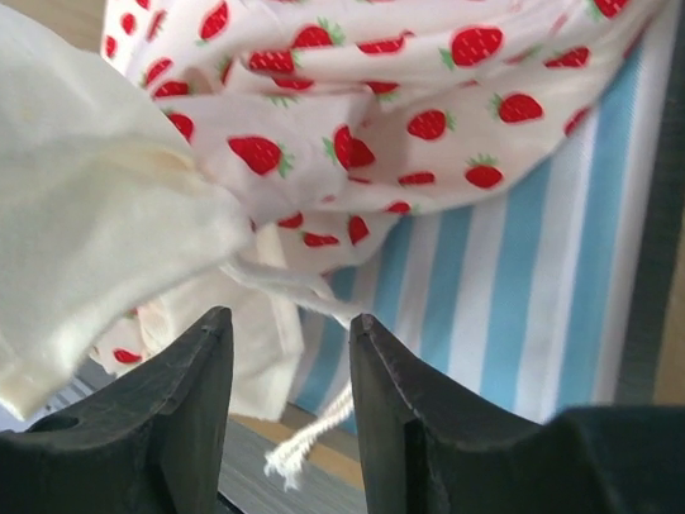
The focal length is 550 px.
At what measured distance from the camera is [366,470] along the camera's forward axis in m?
0.11

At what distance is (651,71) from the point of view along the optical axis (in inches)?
8.82

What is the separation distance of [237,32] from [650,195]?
17.2 centimetres

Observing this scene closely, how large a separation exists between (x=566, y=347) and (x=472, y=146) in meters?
0.09

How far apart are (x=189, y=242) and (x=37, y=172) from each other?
4.1 centimetres

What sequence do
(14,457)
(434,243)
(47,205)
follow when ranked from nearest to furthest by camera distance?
(14,457)
(47,205)
(434,243)

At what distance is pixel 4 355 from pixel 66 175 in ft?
0.14

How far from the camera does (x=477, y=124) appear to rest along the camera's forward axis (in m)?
0.24

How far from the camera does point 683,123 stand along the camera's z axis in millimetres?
224

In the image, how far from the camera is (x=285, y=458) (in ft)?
0.97

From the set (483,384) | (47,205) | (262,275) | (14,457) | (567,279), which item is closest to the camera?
(14,457)

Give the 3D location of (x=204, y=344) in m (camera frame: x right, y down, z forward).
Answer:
(-0.029, 0.018, 0.112)

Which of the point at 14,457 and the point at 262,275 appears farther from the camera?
the point at 262,275

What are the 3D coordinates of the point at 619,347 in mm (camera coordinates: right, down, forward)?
(107, 35, 220)

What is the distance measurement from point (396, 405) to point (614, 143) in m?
0.19

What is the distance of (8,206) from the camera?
11.3 centimetres

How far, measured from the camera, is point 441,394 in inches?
3.53

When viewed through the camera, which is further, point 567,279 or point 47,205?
point 567,279

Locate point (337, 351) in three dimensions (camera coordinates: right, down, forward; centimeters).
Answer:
(-0.4, 5.8, 33.8)

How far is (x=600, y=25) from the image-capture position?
20.8 centimetres

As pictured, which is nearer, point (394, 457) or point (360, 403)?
point (394, 457)

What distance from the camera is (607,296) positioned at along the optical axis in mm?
221

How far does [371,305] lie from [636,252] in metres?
0.14
